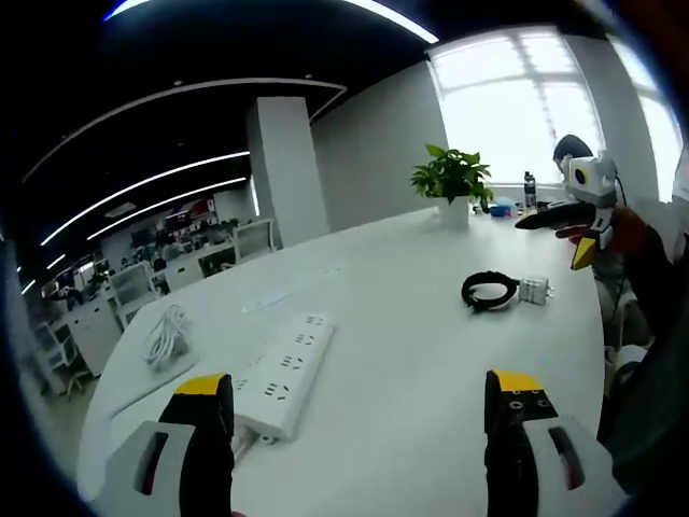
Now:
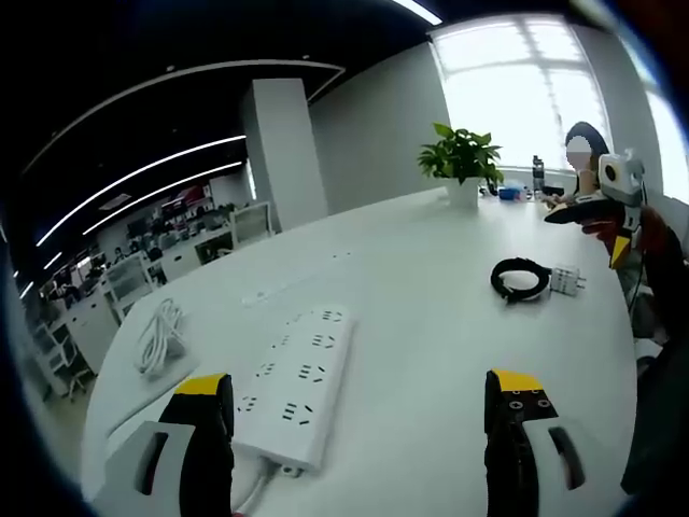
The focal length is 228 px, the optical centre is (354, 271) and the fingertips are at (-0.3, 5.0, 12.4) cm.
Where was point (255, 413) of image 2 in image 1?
[244, 390]
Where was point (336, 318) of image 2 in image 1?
[318, 322]
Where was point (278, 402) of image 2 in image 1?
[262, 382]
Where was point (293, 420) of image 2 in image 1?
[272, 396]
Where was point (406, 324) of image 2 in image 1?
[379, 329]
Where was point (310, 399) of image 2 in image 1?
[288, 381]
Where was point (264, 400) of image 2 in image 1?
[252, 381]
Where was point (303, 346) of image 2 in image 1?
[288, 342]
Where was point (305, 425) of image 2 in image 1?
[282, 400]
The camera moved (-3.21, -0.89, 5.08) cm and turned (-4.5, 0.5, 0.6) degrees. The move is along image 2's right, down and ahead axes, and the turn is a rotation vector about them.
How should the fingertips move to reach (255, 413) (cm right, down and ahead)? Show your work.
In image 1: (244, 390)
Lens distortion: too large to triangulate
Estimated depth ≈ 15.2 cm
Right of the camera ≈ -8.3 cm
Down from the camera ≈ 11.9 cm
From the fingertips = (right, down, depth) - fingertips = (-8.3, 11.9, 15.2) - (-0.3, 5.0, 12.4) = (-8.0, 6.9, 2.8) cm
Would the fingertips close on that exact spot? no
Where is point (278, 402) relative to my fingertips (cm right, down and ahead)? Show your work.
In image 1: (262, 382)
Lens distortion: large, but it has little effect on this depth
Without the rotation = (262, 382) rotated by (4.5, -0.5, -0.6) degrees = (264, 362)
Parallax in y = 362 - 402 = -40 px
Pixels from centre = 362 - 271 = 91 px
Depth = (focal length * move down - pixels from centre * move ahead) / parallax = (228 * (-0.89) - 91 * 5.08) / (-40) = (-202.92 - 462.28) / (-40) = -665.2 / (-40) = 16.6 cm
Right of the camera ≈ -6.6 cm
Down from the camera ≈ 11.3 cm
From the fingertips = (right, down, depth) - fingertips = (-6.6, 11.3, 16.6) - (-0.3, 5.0, 12.4) = (-6.3, 6.3, 4.2) cm
Would the fingertips close on that exact spot? no
